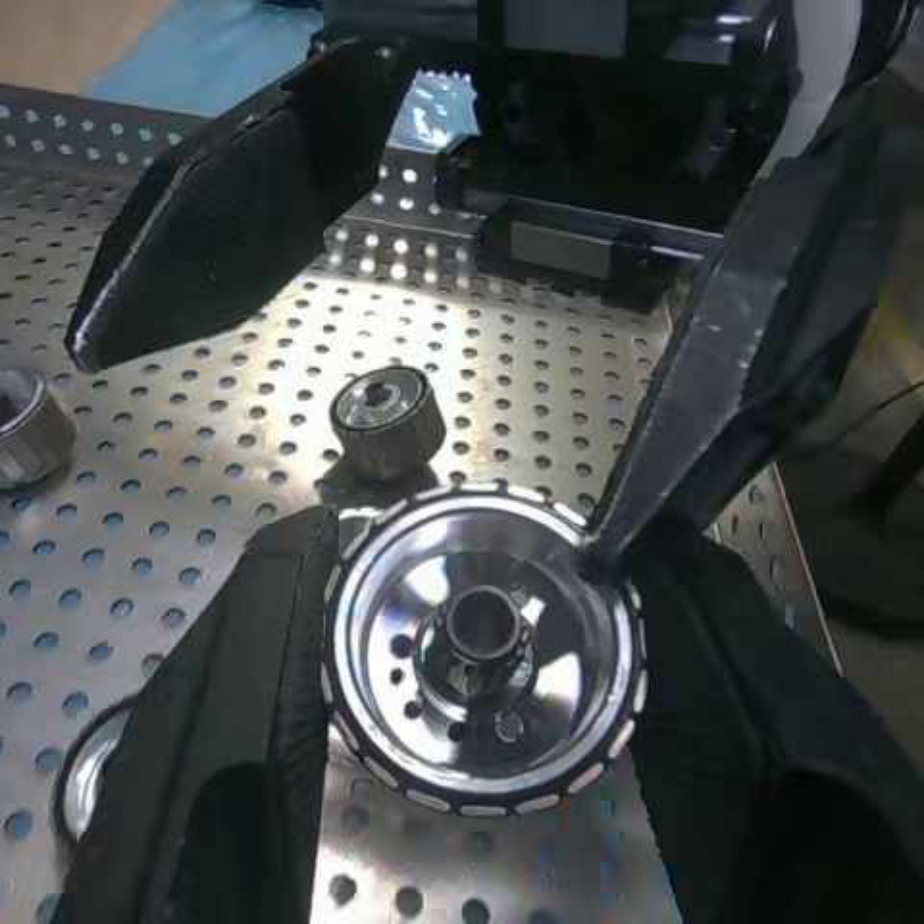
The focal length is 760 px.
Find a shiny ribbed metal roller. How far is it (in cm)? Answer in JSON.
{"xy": [387, 418], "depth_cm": 24.3}
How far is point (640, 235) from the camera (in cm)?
11.9
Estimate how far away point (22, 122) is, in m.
0.374
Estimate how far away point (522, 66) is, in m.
0.113
